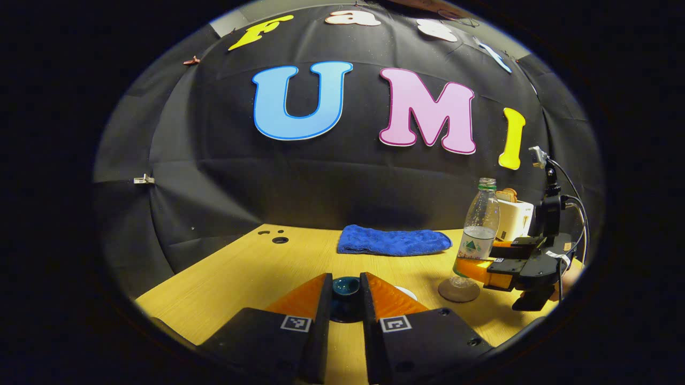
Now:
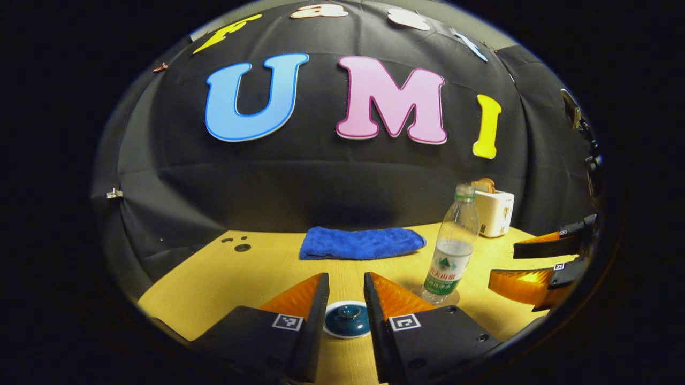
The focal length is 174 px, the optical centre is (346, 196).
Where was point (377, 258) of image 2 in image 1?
[408, 254]
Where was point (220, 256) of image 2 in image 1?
[256, 247]
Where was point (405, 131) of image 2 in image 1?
[439, 141]
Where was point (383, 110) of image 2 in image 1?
[421, 121]
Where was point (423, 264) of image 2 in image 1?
[448, 262]
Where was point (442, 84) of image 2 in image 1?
[472, 97]
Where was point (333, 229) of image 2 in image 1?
[367, 227]
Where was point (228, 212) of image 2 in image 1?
[267, 206]
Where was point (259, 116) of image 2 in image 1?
[309, 118]
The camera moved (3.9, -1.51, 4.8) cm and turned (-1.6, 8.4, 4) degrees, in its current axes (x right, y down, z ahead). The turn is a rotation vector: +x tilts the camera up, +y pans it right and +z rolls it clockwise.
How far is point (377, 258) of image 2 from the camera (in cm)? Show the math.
Match in image 1: (408, 254)
Lens distortion: too large to triangulate
Estimated depth ~ 41.6 cm
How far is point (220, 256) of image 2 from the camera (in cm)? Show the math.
Match in image 1: (256, 247)
Lens distortion: too large to triangulate
Estimated depth ~ 37.6 cm
